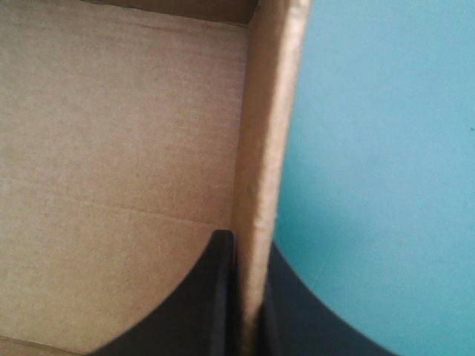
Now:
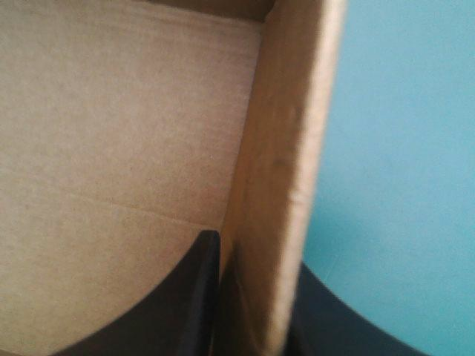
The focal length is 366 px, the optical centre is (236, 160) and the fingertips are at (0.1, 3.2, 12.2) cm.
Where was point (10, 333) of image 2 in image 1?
[45, 328]
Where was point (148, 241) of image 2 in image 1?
[158, 240]
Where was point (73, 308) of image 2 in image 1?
[97, 304]
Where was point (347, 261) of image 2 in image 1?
[342, 262]
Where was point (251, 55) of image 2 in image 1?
[242, 60]
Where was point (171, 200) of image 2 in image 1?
[176, 202]
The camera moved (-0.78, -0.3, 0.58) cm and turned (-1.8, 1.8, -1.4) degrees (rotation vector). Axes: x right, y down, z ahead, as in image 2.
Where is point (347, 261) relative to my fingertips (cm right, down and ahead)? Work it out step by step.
Match in image 1: (342, 262)
Lens distortion: small
Corrected for the turn = (342, 262) rotated by (1.8, -1.8, 1.4) degrees = (326, 251)
Disparity in x = 326 - 347 = -21 px
Pixels from centre = 326 - 236 = 90 px
Depth = (focal length * move right - pixels from centre * move ahead) / disparity = (366 * (-0.78) - 90 * 0.58) / (-21) = (-285.48 - 52.2) / (-21) = -337.68 / (-21) = 16.1 cm
Right of the camera = (x - centre x) * depth / focal length = (347 - 236) * 16.1 / 366 = 4.9 cm
Down from the camera = (y - centre y) * depth / focal length = (261 - 160) * 16.1 / 366 = 4.4 cm
From the fingertips = (right, down, depth) - fingertips = (4.9, 4.4, 16.1) - (0.1, 3.2, 12.2) = (4.8, 1.2, 3.9) cm
Between the fingers? no
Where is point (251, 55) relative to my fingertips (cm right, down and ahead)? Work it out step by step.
Match in image 1: (242, 60)
Lens distortion: small
Corrected for the turn = (242, 60) rotated by (1.8, -1.8, 1.4) degrees = (233, 48)
Disparity in x = 233 - 251 = -18 px
Pixels from centre = 233 - 236 = -3 px
Depth = (focal length * move right - pixels from centre * move ahead) / disparity = (366 * (-0.78) - (-3) * 0.58) / (-18) = (-285.48 - (-1.74)) / (-18) = -283.74 / (-18) = 15.8 cm
Right of the camera = (x - centre x) * depth / focal length = (251 - 236) * 15.8 / 366 = 0.6 cm
Down from the camera = (y - centre y) * depth / focal length = (55 - 160) * 15.8 / 366 = -4.5 cm
From the fingertips = (right, down, depth) - fingertips = (0.6, -4.5, 15.8) - (0.1, 3.2, 12.2) = (0.5, -7.7, 3.6) cm
Between the fingers? no
